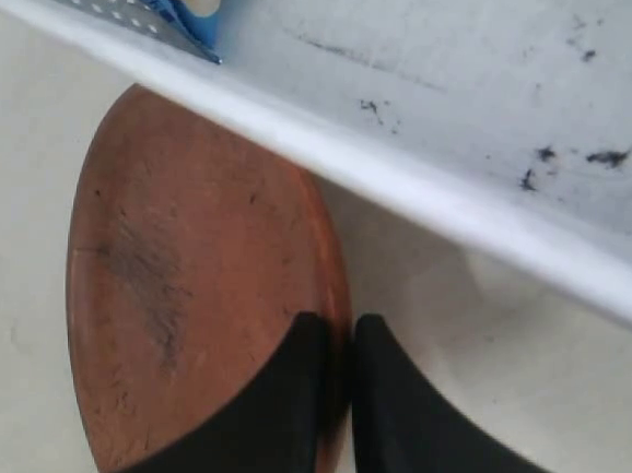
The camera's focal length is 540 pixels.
### Which of the surface at (337, 212) or the surface at (104, 312) is the shorter distance from the camera?
The surface at (337, 212).

### Of the surface at (105, 70) and the surface at (416, 160), which sits deeper in the scene?
The surface at (105, 70).

### Is the plate at (183, 282) nearer than 30 centimeters to the camera or not? Write 1 for yes and 0 for no.
1

### Estimate the camera's range to the surface at (507, 24).
14.9 centimeters.

### how far away is the surface at (624, 63) from the camera in this shot
13.5 centimeters.

### Measure the surface at (630, 185) to the plate at (183, 282), straight line.
13.0 centimeters.

